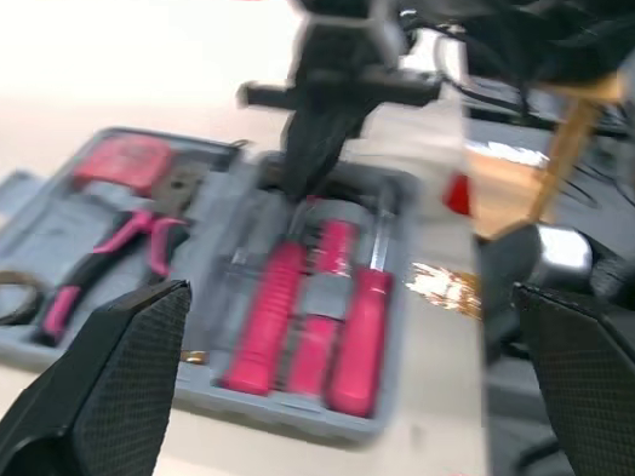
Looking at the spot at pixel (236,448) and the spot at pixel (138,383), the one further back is the spot at pixel (236,448).
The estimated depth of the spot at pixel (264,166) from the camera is 13.8 inches.
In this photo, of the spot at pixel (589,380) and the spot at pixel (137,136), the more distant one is the spot at pixel (137,136).
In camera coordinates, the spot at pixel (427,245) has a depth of 12.7 inches.
